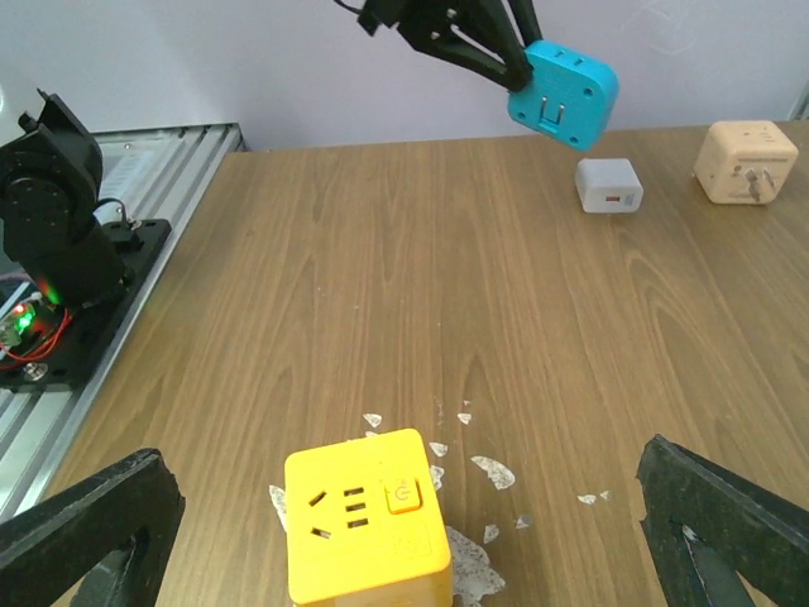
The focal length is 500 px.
Operator: Compared with the yellow cube seen at (367, 534), which side edge of the frame is the beige cube seen at (746, 161) farther from, left or right? Return JSON.
Robot: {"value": "left"}
Operator: First claim: the yellow cube seen at (367, 534) is not nearer the camera than the plug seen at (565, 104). Second claim: the plug is not nearer the camera than the yellow cube seen at (367, 534). Which is accurate, the second claim or the first claim? Return JSON.
Robot: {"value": "the second claim"}
Operator: If the plug and the beige cube seen at (746, 161) traded places, would the beige cube seen at (746, 161) then be on the right or left of the plug in the photo? Return JSON.
Robot: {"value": "left"}
Operator: If this image were shown on a transparent display and viewed from its back, is the plug to the left or right of the yellow cube seen at (367, 534)? Return JSON.
Robot: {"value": "left"}
Operator: Treating the picture as a map oriented with north at the top, which is further south: the beige cube seen at (746, 161) or the yellow cube seen at (367, 534)? Return JSON.
Robot: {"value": "the yellow cube"}
